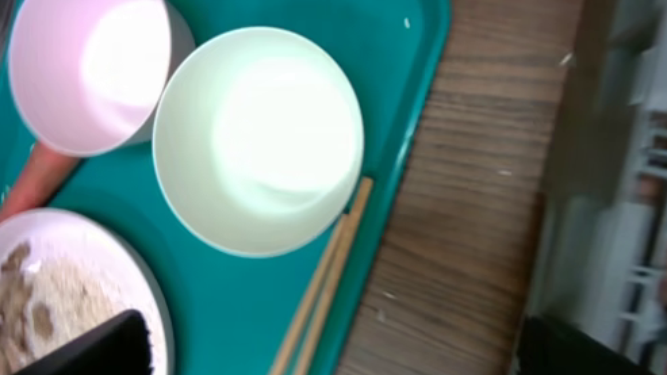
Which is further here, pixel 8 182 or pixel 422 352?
pixel 8 182

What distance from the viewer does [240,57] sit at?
0.252 meters

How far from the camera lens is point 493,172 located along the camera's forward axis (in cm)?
24.5

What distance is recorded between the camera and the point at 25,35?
0.274 metres

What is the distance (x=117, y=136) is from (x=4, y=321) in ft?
0.554

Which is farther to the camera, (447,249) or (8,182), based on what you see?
(8,182)

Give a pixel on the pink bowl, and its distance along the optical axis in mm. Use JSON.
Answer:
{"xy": [88, 53], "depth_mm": 300}

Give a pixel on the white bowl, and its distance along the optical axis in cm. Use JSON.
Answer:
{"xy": [260, 142], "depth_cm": 27.5}

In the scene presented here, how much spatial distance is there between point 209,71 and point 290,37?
0.183 feet

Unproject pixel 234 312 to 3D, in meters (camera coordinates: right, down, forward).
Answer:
(-0.064, 0.081, 0.289)

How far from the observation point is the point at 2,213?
32.1cm

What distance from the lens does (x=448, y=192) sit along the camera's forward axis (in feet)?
0.823

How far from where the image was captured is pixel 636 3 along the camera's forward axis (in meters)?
0.162

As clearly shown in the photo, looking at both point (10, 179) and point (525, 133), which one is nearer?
point (525, 133)

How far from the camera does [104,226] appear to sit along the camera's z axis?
31.5 centimetres

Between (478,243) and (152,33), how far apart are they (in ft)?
0.822

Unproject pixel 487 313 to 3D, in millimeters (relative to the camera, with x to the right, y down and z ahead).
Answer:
(87, 70, 248)

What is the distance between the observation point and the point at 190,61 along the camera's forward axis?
23.8 centimetres
